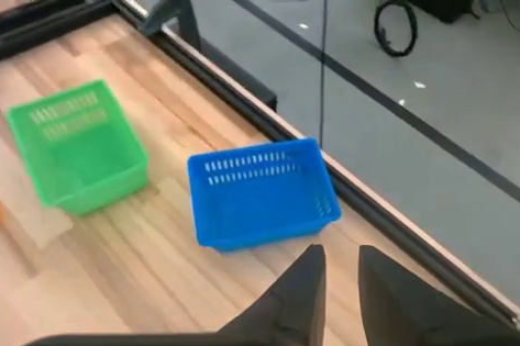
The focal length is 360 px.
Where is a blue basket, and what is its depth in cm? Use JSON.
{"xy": [263, 196], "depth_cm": 45.1}
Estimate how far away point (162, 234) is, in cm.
41.6
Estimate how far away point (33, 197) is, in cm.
42.2
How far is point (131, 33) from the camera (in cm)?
58.0
